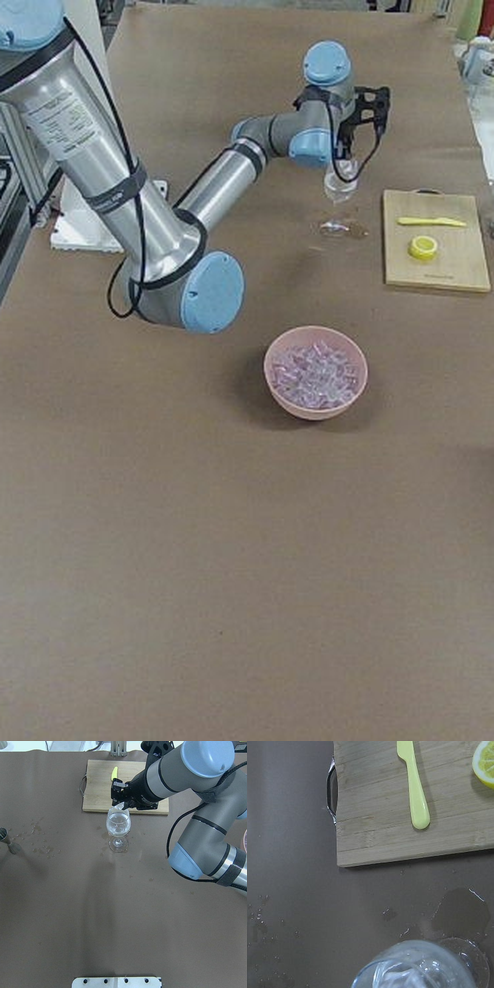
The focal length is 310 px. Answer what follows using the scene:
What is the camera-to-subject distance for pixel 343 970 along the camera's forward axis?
16.57 inches

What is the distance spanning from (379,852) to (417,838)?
0.052 metres

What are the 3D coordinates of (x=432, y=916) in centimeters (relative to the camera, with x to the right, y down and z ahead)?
(7.3, 6.2, 38.0)

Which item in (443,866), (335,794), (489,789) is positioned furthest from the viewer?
(335,794)

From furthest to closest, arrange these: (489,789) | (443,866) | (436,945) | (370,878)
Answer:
1. (370,878)
2. (443,866)
3. (489,789)
4. (436,945)

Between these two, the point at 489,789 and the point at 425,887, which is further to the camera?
the point at 425,887

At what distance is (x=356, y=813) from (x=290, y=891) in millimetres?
166

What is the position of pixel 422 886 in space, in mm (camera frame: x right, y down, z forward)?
(64, 26, 390)

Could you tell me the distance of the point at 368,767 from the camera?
428mm

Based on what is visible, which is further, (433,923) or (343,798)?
(343,798)

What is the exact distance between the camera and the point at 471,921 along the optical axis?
36.1cm

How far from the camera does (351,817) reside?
1.409 ft

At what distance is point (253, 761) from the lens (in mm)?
564

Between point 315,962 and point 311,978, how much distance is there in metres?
0.023

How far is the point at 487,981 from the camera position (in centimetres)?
34.6

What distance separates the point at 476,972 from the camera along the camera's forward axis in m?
0.352

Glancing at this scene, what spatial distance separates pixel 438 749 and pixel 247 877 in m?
0.374

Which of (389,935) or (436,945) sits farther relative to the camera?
(389,935)

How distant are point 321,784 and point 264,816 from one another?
0.417ft

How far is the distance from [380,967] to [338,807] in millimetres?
288

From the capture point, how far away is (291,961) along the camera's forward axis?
460mm

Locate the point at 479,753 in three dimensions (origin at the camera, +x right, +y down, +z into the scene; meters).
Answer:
(0.119, -0.122, 0.345)

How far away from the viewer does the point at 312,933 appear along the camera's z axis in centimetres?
45.1
